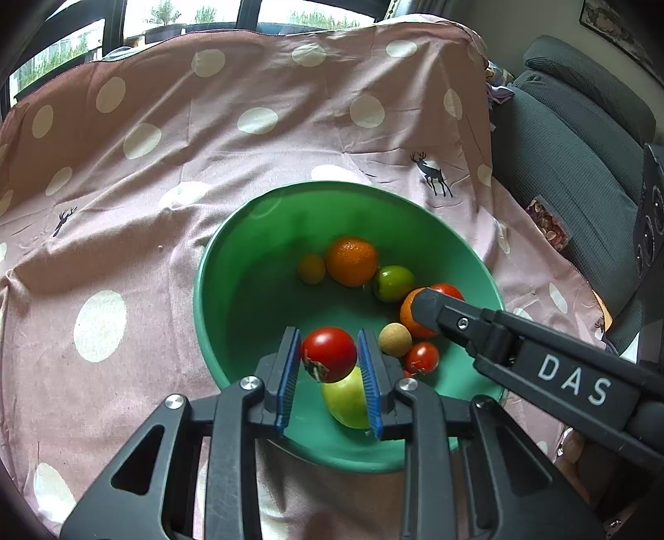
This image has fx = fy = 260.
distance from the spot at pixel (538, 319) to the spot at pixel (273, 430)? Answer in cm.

Roughly 40.3 centimeters.

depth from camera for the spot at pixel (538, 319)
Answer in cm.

The spot at pixel (538, 319) sits about 29.2 centimeters away.

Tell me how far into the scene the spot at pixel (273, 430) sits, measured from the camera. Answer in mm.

66 millimeters or so.

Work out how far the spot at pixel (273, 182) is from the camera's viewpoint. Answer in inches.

The camera is 12.1 inches from the spot at pixel (273, 182).

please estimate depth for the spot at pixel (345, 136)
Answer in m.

That's 0.401 meters.

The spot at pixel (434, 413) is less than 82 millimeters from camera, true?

Yes

